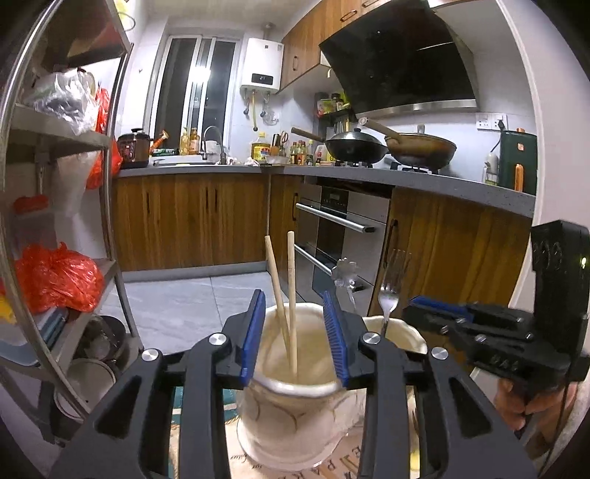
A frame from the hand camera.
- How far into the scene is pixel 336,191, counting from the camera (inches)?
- About 34.1 inches.
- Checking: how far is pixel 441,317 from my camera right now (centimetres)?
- The depth is 13.7 centimetres.
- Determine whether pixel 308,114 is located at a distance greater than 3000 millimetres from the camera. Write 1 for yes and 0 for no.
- 0
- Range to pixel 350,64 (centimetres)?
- The camera is 104.2 centimetres from pixel 350,64.
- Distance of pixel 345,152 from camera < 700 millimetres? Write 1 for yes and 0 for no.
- 0
